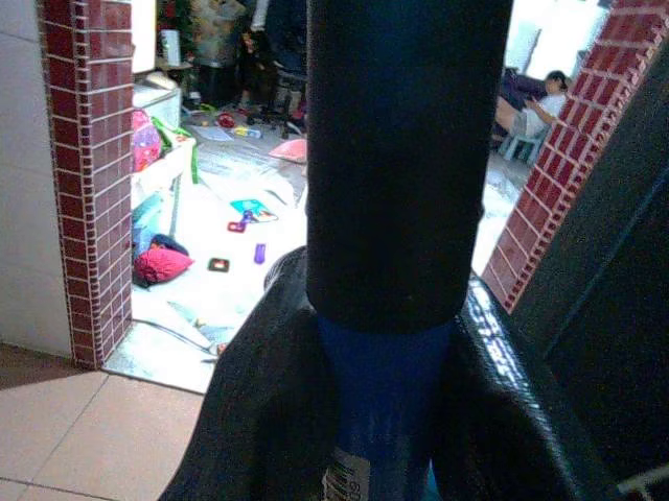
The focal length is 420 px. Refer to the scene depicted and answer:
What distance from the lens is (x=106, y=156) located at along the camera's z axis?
838 mm

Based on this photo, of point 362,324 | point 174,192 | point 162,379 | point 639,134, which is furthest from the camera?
point 174,192

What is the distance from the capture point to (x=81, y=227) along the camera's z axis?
84.4 cm

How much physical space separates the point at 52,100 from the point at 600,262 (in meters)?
1.02

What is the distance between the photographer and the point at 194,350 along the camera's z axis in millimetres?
1165

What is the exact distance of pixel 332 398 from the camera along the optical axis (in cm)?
6.3

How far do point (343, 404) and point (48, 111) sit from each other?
2.886 feet

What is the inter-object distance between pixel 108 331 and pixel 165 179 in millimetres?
478

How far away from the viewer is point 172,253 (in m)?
1.42

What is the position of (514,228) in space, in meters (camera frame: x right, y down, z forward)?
(0.389, -0.037, 0.928)

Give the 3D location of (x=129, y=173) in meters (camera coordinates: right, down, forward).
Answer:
(-0.461, -0.159, 0.952)

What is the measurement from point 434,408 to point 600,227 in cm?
84.3

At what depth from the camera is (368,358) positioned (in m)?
0.06

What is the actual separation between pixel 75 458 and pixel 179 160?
0.85 metres

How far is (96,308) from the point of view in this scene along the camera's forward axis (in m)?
0.95

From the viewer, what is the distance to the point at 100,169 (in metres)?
0.83

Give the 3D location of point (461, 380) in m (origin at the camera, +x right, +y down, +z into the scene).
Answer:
(0.018, 0.020, 0.062)

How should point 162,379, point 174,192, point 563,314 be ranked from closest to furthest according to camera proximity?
point 563,314, point 162,379, point 174,192

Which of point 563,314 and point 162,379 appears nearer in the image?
point 563,314

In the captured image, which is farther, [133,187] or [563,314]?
[133,187]

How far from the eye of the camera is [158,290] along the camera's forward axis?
1337 mm

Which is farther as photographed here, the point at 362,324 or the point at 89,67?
the point at 89,67

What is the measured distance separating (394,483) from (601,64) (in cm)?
92.0
